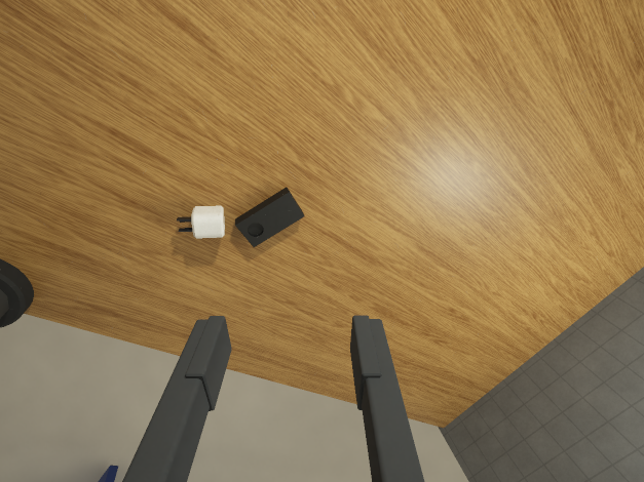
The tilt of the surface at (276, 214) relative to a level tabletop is 0°.
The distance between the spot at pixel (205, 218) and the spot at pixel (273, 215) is 7.3 cm.
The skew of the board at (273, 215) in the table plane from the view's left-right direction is 28°.
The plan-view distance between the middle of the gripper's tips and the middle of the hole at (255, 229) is 7.0 cm.
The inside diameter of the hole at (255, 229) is 1.8 cm.
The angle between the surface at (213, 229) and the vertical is 89°.
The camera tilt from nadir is 33°.
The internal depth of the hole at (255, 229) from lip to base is 0.5 cm.
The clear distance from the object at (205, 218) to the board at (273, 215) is 1.2 cm.
